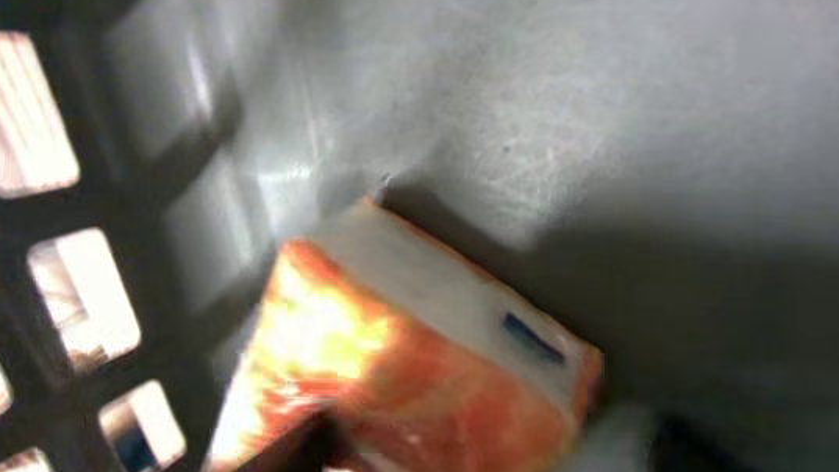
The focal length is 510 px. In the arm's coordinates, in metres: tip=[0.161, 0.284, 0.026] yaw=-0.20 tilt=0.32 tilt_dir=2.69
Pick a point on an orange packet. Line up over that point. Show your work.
Orange packet: at (410, 386)
Going straight down, the gripper lands at: (485, 439)
Gap right in the picture ≈ -0.009 m
Gap up in the picture ≈ 0.019 m
Picture right, in the arm's axes = (cos(yaw), sin(yaw)) = (cos(-0.20), sin(-0.20)) = (0.980, -0.199)
Picture up, in the arm's axes = (-sin(yaw), cos(yaw)) = (0.199, 0.980)
Move = gap right × picture right + gap up × picture up = -0.009 × (0.980, -0.199) + 0.019 × (0.199, 0.980) = (-0.005, 0.020) m
New position = tip + move = (0.161, 0.284) + (-0.005, 0.020) = (0.156, 0.304) m
Distance to move = √((-0.005)² + 0.020²) = 0.021 m
Lined up already (within 0.02 m)? 0.021 ≥ 0.02, so no
